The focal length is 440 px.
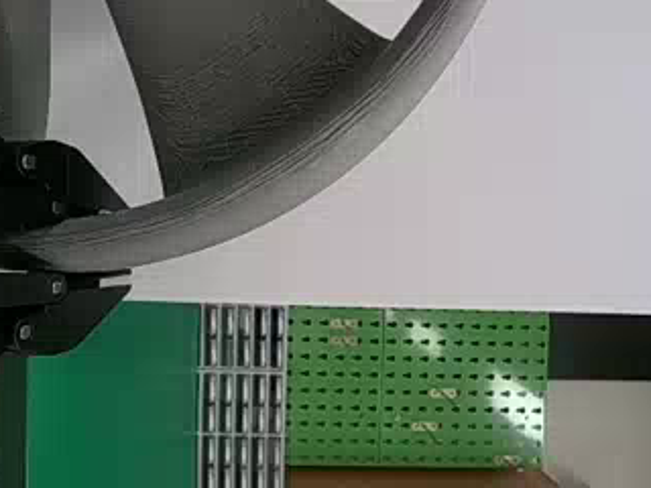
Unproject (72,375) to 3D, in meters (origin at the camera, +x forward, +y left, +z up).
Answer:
(0.462, 0.275, -0.143)

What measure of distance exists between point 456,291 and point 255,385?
0.815 meters

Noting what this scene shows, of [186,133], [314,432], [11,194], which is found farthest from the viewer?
[314,432]

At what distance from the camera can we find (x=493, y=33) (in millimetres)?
399

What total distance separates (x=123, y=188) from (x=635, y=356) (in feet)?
5.076

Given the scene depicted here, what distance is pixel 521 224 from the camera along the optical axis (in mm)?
399

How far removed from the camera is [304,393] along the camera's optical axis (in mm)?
1254

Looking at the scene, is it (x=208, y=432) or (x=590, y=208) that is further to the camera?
(x=208, y=432)

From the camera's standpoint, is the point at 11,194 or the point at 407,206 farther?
the point at 407,206

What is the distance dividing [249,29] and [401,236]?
0.936 ft

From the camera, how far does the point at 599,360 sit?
1.356 meters

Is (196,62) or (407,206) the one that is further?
(407,206)

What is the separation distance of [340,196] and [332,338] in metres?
0.924

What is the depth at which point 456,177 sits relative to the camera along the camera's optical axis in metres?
0.396

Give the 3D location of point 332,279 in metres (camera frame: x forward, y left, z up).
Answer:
(0.389, -0.006, -0.032)

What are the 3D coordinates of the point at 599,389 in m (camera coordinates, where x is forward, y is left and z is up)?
(1.359, -0.834, -0.445)

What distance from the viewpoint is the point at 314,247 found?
0.388 metres

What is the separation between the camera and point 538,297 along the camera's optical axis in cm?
39.9

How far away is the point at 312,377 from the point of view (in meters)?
1.255

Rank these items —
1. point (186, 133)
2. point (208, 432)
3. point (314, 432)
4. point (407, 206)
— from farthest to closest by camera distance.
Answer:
point (314, 432), point (208, 432), point (407, 206), point (186, 133)

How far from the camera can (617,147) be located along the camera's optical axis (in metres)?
0.404

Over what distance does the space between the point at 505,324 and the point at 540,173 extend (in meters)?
0.983

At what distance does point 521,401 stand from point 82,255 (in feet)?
4.604
